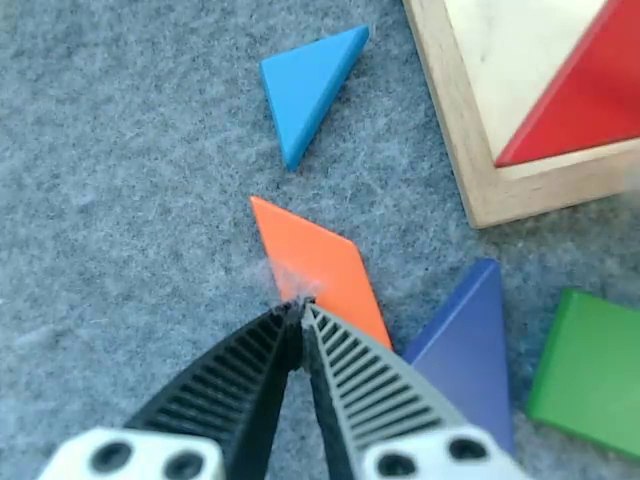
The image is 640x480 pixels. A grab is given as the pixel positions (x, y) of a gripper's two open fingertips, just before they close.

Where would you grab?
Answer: [[239, 57], [366, 121]]

